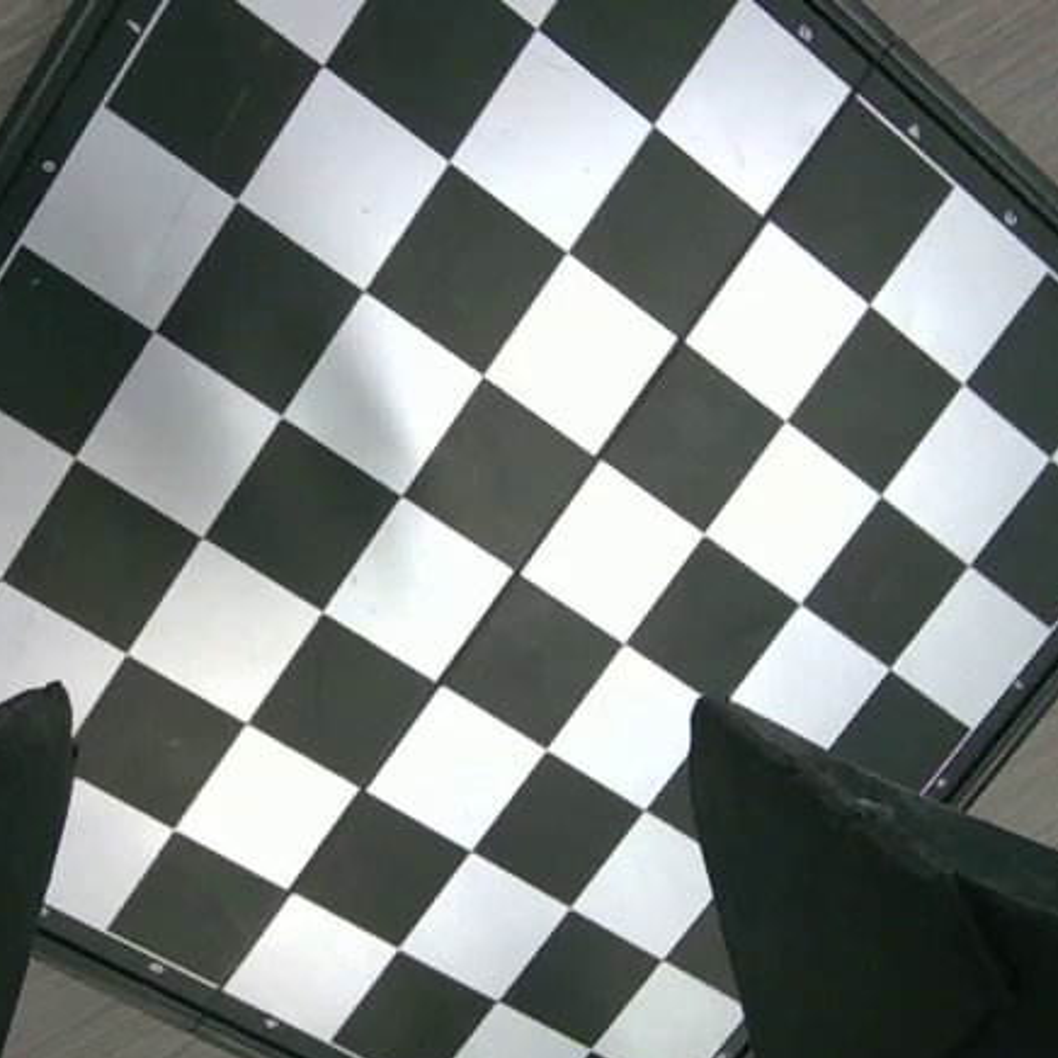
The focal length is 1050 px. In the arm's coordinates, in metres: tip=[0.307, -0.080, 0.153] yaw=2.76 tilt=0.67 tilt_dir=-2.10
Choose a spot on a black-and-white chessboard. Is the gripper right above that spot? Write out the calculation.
Black-and-white chessboard: pixel (513, 382)
Where the gripper would land: (328, 562)
Error right in the picture ~ 0.047 m
Error up in the picture ~ 0.045 m
Picture right, in the arm's axes = (cos(yaw), sin(yaw)) = (cos(2.76), sin(2.76)) = (-0.928, 0.372)
Picture up, in the arm's axes = (-sin(yaw), cos(yaw)) = (-0.372, -0.928)
Move = error right * picture right + error up * picture up = 0.047 * (-0.928, 0.372) + 0.045 * (-0.372, -0.928) = (-0.060, -0.024) m
Goal = tip + move = (0.307, -0.080) + (-0.060, -0.024) = (0.247, -0.104) m
Distance to move = sqrt((-0.060)**2 + (-0.024)**2) = 0.065 m
Lined up (within 0.02 m)? 0.065 >= 0.02, so no
